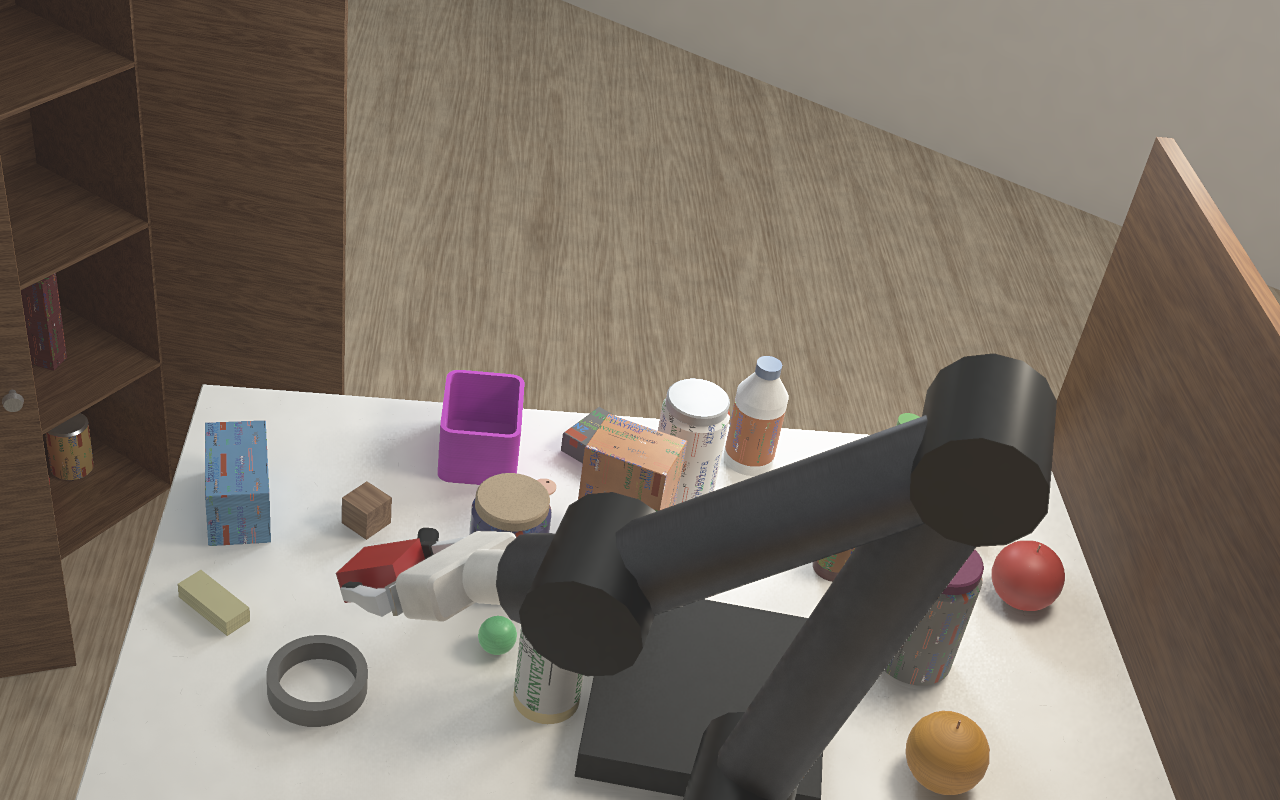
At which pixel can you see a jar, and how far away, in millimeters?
[701,429], 1705 millimeters

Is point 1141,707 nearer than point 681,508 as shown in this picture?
No

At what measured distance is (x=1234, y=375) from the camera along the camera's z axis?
1.478 m

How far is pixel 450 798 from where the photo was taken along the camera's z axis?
1421mm

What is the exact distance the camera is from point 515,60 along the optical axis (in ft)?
14.165

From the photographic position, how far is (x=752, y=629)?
1.592 meters

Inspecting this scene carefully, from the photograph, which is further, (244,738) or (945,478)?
(244,738)

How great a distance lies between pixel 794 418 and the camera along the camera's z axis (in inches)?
125.42

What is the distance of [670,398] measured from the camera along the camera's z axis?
1.714 metres

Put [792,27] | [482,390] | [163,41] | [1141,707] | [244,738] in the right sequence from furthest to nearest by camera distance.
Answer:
1. [792,27]
2. [163,41]
3. [482,390]
4. [1141,707]
5. [244,738]

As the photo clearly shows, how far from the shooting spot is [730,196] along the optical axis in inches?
152.46

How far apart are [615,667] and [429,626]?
0.579 meters

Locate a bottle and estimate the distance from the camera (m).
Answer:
(757,419), 1.787 m

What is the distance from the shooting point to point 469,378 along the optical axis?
1811 millimetres

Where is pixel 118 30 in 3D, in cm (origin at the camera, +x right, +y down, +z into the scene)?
(-77.1, -54.6, 225.0)

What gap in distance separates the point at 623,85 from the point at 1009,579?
2853 mm

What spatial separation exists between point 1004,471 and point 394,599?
465 mm

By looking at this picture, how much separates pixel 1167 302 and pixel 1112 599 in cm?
34.1

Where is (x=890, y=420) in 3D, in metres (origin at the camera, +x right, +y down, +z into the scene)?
(0.530, 0.043, 3.222)
